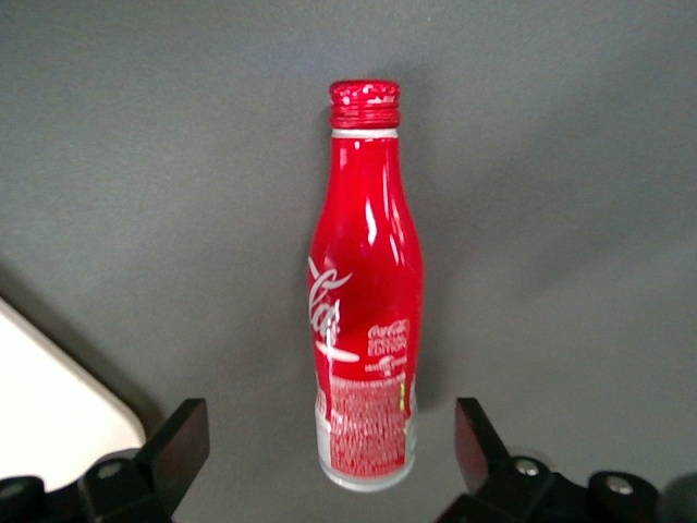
The spot at pixel (205,45) is at a depth of 0.18 meters.
The spot at pixel (66,106) is at a depth of 0.18 meters.
A string stretched from the spot at pixel (536,34) to the spot at pixel (536,194) would measure 0.07 meters.
Along the optical axis, the spot at pixel (429,490) lies beyond the spot at pixel (536,194) by 0.06 meters.
By my estimate, the spot at pixel (537,16) is 0.18 meters from the camera.
Seen from the camera, the spot at pixel (536,34) lies at a depth of 0.18 meters.
